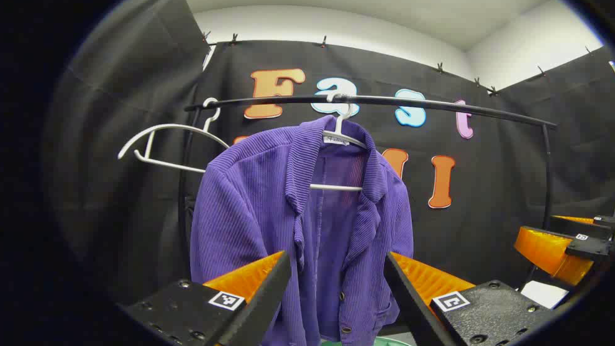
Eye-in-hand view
**Question:** Depth reading at the rail at (373, 101)?
**Answer:** About 12.7 in

**Question:** Tell me the distance between point (294, 135) and point (464, 195).
**Answer:** About 34.0 in

**Question:** 7 in: is the jacket at (298, 225) farther than that from the camera? Answer yes or no.
**Answer:** Yes

**Question:** Distance of point (289, 169) relative to point (205, 189)?
**Answer:** About 4.5 in

